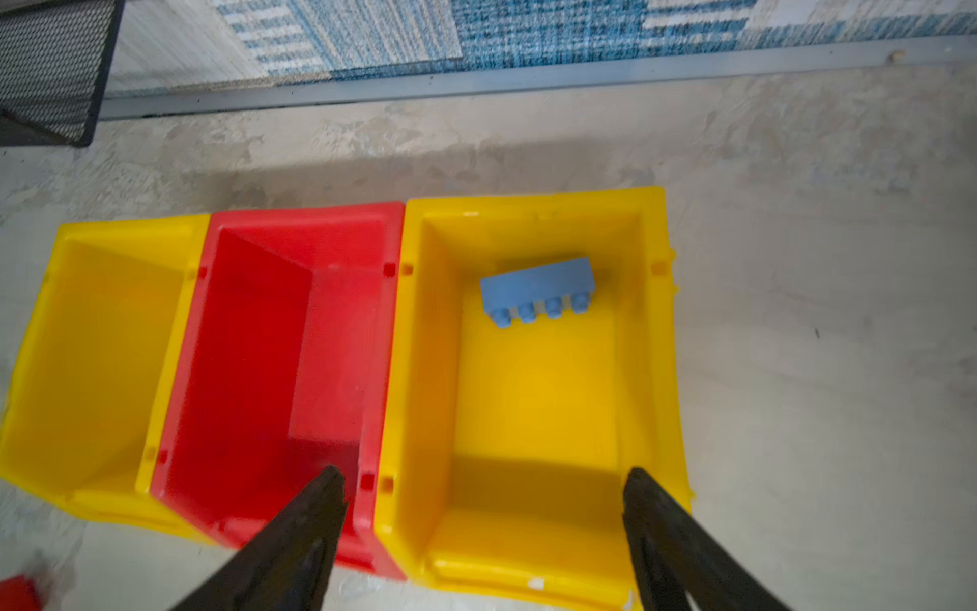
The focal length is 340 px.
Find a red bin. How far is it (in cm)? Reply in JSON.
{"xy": [280, 387], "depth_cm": 23.2}
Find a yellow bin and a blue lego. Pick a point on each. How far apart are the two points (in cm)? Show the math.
Yellow bin: at (527, 412), depth ≈ 20.8 cm
Blue lego: at (520, 289), depth ≈ 19.3 cm
Difference in the image plane ≈ 6.9 cm
Depth difference = 20.8 - 19.3 = 1.5 cm
Distance = √(difference in the image plane² + depth difference²) = √(6.9² + 1.5²) = 7.1 cm
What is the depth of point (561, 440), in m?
0.202
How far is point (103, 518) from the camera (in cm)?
22.3
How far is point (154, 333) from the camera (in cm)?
26.5
